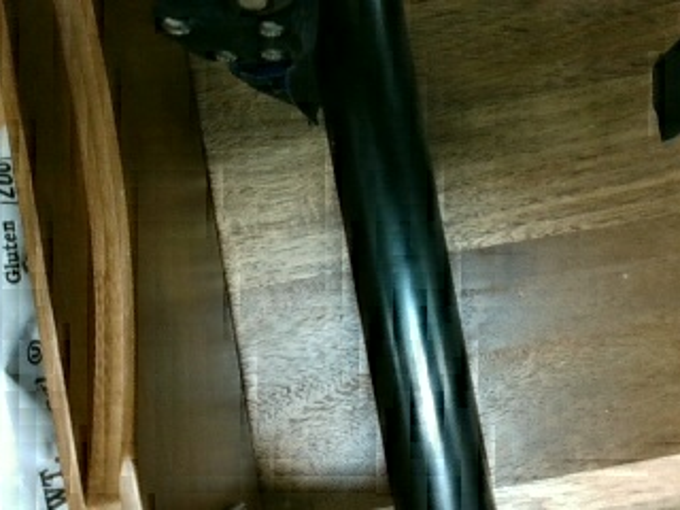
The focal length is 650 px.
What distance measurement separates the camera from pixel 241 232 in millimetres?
207

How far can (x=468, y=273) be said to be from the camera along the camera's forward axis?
0.205 meters

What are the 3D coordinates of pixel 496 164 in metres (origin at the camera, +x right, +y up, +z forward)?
(0.049, 0.029, 0.206)

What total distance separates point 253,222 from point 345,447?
7.5 cm

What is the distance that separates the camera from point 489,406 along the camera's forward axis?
0.203 m

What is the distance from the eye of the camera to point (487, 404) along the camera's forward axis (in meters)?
0.203

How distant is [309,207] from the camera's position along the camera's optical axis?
0.206 meters

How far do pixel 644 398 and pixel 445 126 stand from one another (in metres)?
0.105

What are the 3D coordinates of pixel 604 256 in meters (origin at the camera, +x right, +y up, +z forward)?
(0.083, 0.000, 0.204)

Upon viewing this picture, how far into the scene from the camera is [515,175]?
0.205 m

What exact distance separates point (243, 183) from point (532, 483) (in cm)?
12.9

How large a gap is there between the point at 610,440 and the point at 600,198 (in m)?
0.075

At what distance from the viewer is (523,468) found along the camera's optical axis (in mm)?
202

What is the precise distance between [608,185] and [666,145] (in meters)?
0.022

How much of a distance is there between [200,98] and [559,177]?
0.116 metres

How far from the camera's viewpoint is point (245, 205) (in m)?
0.207

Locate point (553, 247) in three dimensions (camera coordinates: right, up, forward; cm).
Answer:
(6.7, 0.2, 20.4)

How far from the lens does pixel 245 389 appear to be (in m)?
0.205
